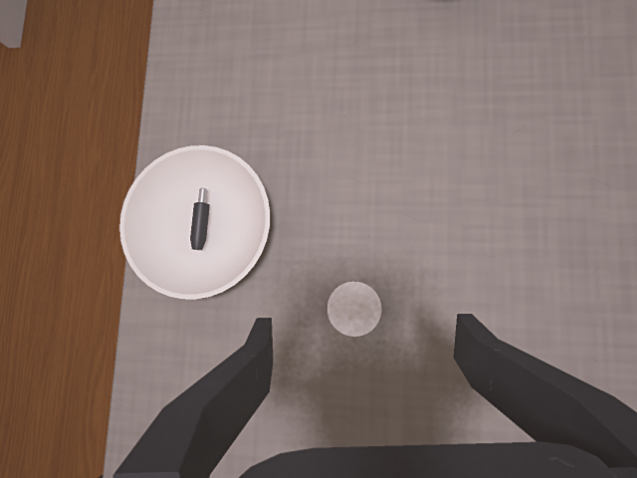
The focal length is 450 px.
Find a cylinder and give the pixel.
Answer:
(354,309)

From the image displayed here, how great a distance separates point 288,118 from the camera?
0.318m

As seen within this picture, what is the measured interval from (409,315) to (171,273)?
0.160 meters

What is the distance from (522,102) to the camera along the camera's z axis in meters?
0.299

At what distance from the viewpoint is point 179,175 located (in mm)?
311

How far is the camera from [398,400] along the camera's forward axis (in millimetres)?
280

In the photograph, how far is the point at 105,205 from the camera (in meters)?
1.240

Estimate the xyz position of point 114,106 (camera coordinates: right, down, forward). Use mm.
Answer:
(-584, -382, 1283)

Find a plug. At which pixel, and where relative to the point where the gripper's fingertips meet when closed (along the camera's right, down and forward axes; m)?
[199, 221], offset (-0.098, -0.051, 0.124)

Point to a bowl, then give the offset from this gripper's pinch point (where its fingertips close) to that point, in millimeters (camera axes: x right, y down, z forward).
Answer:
(170,222), offset (-122, -51, 138)

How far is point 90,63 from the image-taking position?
1.314 meters

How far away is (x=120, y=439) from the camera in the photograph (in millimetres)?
299

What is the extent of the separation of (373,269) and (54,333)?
1.199 meters

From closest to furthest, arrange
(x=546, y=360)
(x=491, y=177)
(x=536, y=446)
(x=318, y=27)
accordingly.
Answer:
(x=536, y=446)
(x=546, y=360)
(x=491, y=177)
(x=318, y=27)

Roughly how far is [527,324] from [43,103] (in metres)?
1.470

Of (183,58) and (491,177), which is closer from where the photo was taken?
(491,177)

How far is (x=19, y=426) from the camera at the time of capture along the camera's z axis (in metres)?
1.175

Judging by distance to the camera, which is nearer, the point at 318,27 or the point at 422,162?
the point at 422,162

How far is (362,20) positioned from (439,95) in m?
0.079

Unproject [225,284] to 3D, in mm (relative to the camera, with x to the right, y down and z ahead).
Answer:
(-59, 29, 284)
